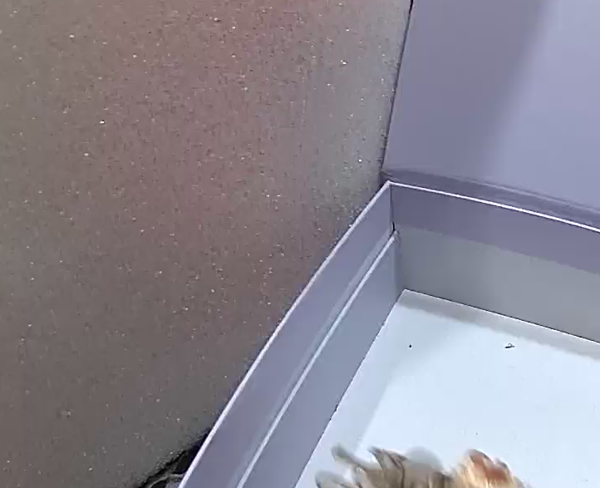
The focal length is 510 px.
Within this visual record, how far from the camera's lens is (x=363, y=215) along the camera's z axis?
17.3 centimetres

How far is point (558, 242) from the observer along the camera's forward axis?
158 mm

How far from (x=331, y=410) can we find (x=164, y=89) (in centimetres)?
12.1

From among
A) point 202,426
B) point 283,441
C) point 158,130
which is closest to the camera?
point 158,130

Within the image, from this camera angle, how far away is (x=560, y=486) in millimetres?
135

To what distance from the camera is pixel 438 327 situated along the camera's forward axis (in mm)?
196

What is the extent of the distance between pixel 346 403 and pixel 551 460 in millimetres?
76

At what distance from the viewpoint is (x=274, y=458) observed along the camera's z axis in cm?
14.6

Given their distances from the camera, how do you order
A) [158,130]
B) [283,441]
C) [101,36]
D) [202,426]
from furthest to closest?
[202,426], [283,441], [158,130], [101,36]

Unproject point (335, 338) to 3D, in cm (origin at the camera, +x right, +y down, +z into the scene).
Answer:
(1.2, 3.2, 16.9)

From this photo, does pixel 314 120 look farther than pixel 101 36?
Yes

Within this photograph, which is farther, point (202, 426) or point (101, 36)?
point (202, 426)

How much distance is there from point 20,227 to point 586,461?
18.5 centimetres

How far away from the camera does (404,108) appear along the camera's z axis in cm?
17.7

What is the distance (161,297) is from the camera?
149 millimetres

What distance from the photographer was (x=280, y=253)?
0.17 meters

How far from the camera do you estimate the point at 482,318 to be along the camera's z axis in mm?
193

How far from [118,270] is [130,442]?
0.07 m

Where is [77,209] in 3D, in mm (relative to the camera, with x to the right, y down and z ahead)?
(-57, -12, 122)

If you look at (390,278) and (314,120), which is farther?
(390,278)

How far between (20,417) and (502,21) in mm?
195

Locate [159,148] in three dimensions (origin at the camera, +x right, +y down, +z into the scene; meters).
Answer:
(-0.037, -0.026, 0.130)

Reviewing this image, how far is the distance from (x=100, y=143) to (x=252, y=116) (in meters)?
0.04
